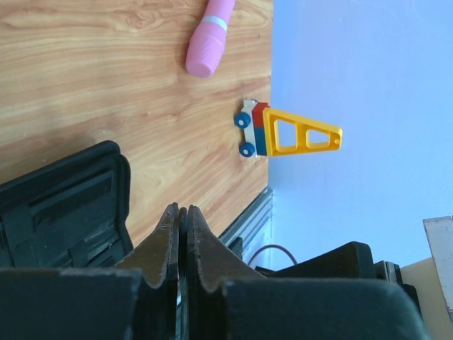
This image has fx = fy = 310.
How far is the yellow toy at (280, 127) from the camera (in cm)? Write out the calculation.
Actual size ~ 15.6 cm
Edges: (241, 128), (335, 126)
Apparent size = sqrt((335 - 241)**2 + (128 - 126)**2) = 94 px
Depth = focal length * actual size / apparent size = 310 * 15.6 / 94 = 51.4 cm
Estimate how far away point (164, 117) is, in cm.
38.5
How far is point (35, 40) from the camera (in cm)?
23.5
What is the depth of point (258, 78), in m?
0.61
